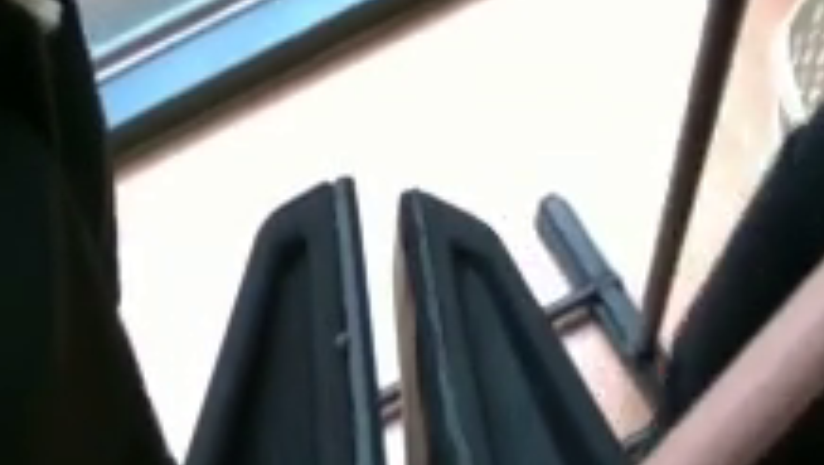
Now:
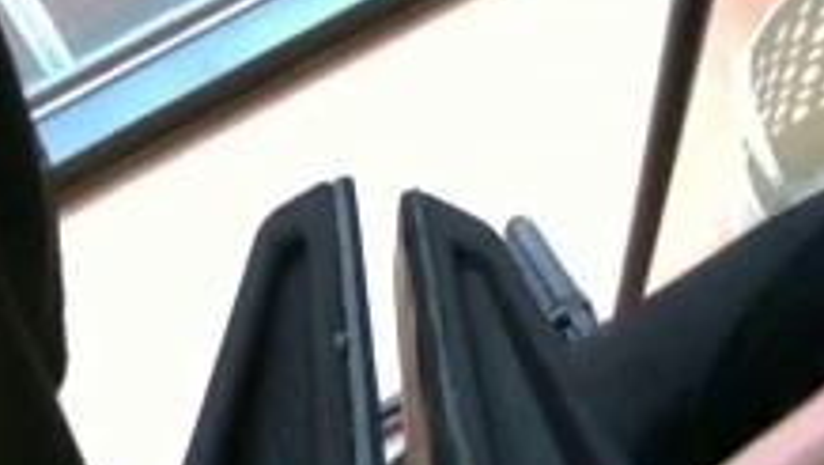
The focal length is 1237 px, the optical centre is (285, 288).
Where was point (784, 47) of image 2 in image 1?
[820, 27]
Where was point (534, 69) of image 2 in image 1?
[570, 54]
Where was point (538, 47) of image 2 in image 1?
[574, 32]
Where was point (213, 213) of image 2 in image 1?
[249, 188]
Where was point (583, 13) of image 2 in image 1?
out of view
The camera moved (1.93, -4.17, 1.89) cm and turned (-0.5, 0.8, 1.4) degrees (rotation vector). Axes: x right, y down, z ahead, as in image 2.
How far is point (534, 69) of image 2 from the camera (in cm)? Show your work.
In image 1: (570, 54)
Lens distortion: small
With the camera's turn undone = (570, 54) rotated by (0.5, -0.8, -1.4) degrees = (546, 37)
Disparity in y = 37 - 69 = -32 px
Pixels from centre = 37 - 288 = -251 px
Depth = (focal length * move down - pixels from centre * move ahead) / disparity = (1237 * (-4.17) - (-251) * 1.89) / (-32) = (-5158.29 - (-474.39)) / (-32) = -4683.9 / (-32) = 146.4 cm
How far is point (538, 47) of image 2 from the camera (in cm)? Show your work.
In image 1: (574, 32)
Lens distortion: small
With the camera's turn undone = (574, 32) rotated by (0.5, -0.8, -1.4) degrees = (550, 15)
Disparity in y = 15 - 47 = -32 px
Pixels from centre = 15 - 288 = -273 px
Depth = (focal length * move down - pixels from centre * move ahead) / disparity = (1237 * (-4.17) - (-273) * 1.89) / (-32) = (-5158.29 - (-515.97)) / (-32) = -4642.32 / (-32) = 145.1 cm
